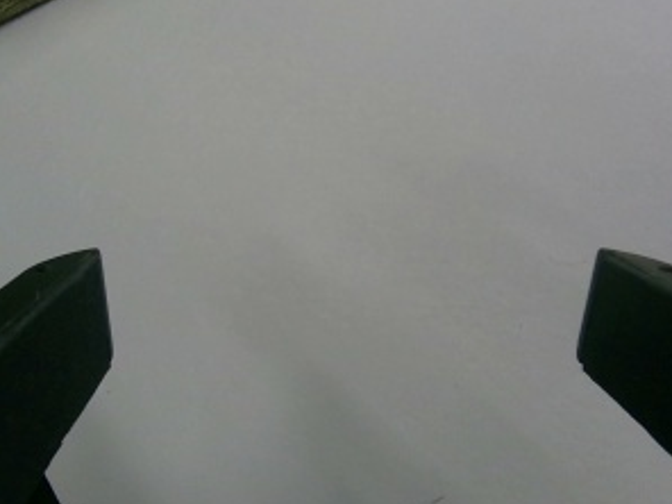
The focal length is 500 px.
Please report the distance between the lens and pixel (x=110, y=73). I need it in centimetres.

29.5

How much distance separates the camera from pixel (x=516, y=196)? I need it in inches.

8.9

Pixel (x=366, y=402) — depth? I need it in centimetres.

18.4

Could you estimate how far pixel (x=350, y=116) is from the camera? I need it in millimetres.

260

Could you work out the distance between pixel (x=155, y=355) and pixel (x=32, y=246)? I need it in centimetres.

9.3

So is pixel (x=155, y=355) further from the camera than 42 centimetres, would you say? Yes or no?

no

